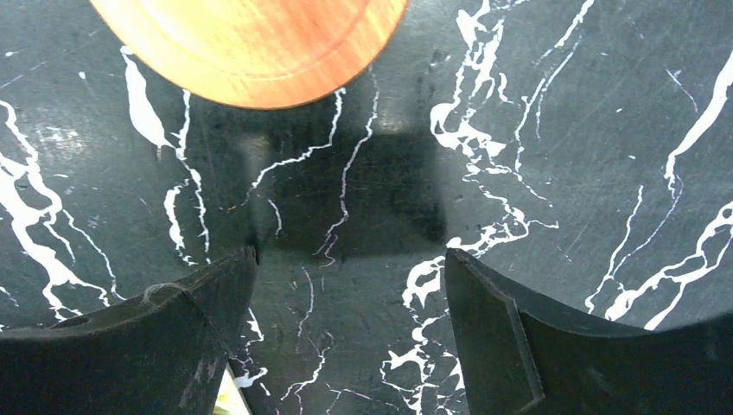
Measured along the approach axis, the fingertips are short of the orange coaster @ [258, 54] by 2.2 cm.
The orange coaster @ [258, 54] is positioned to the gripper's left.
